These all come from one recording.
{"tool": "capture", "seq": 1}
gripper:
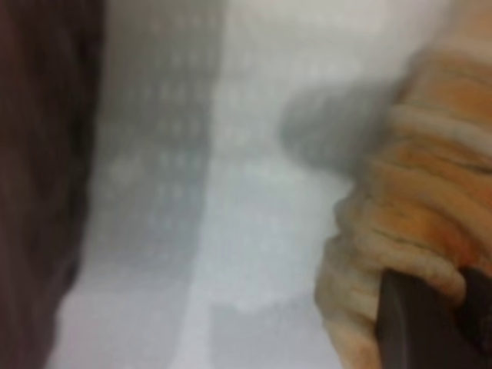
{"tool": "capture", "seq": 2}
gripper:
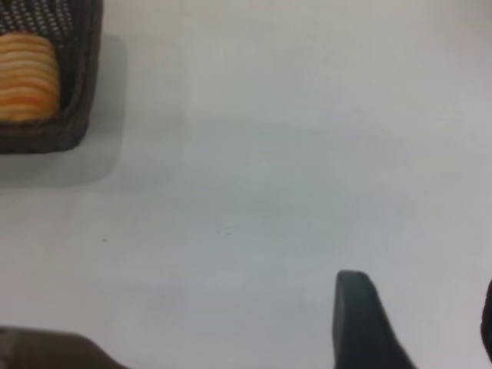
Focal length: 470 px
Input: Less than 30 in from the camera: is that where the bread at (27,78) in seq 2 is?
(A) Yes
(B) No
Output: A
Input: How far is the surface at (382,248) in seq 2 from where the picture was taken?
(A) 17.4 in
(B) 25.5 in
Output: A
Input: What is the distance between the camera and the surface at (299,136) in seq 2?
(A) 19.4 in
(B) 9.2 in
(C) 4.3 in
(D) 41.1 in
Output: A
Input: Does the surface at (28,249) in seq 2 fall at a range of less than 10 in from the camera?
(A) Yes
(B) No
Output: B
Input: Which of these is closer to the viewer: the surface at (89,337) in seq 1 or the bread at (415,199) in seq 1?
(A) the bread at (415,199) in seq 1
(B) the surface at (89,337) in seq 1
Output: A
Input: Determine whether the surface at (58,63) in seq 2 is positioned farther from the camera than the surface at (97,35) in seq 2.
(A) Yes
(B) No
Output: A
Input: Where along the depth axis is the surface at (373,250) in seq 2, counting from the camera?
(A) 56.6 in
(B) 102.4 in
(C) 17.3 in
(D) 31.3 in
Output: C
